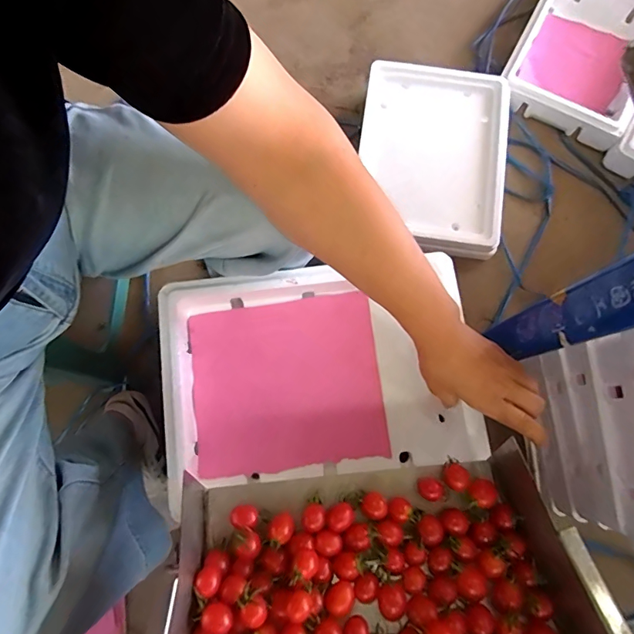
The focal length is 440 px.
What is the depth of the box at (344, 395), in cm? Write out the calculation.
Edge pixels: (168, 485), (484, 420)
True span ≈ 38.3 cm
Span in the image = √((484 - 168)² + (485 - 420)²) = 323 px
Depth = focal length × true span / span in the image = 440 × 38.3 / 323 = 52.2 cm
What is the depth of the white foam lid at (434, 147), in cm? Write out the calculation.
Edge pixels: (435, 66), (435, 251)
True span ≈ 35.1 cm
Span in the image = 251 - 66 = 185 px
Depth = focal length × true span / span in the image = 440 × 35.1 / 185 = 83.5 cm
